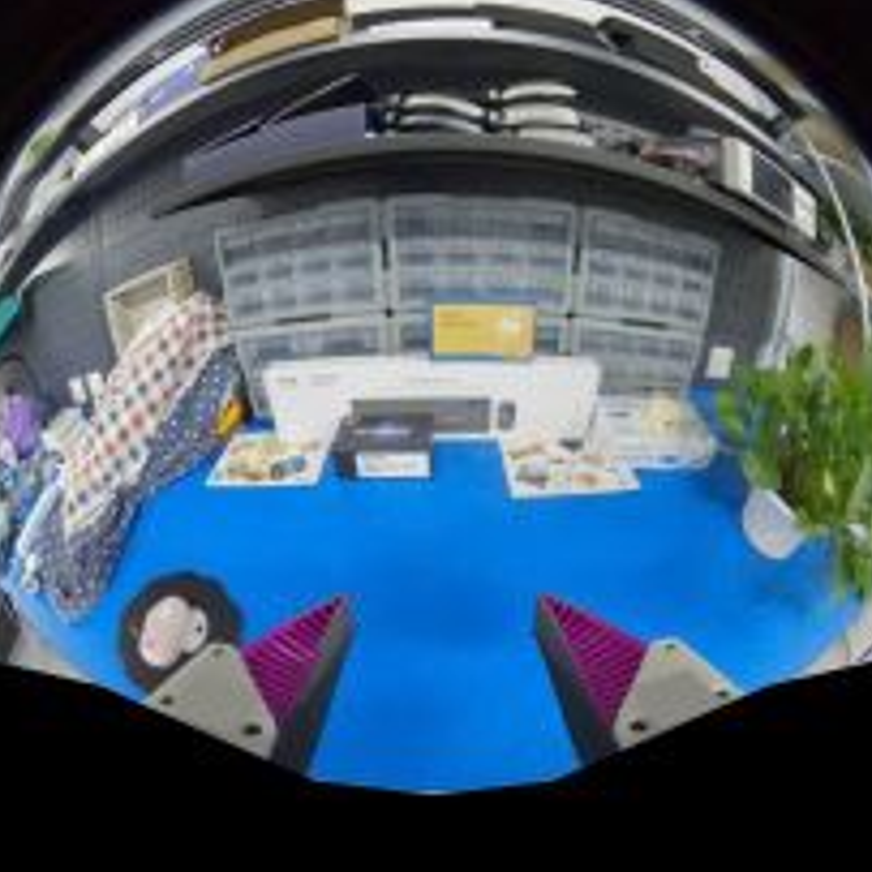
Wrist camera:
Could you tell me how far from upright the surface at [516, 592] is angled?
approx. 90 deg
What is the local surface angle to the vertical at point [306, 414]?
approx. 1 deg
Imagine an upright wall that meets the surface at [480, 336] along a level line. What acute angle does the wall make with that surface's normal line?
approx. 90 deg
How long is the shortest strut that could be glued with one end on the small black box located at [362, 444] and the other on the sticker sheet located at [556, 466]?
approx. 11.3cm
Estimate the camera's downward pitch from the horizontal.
approx. 35 deg
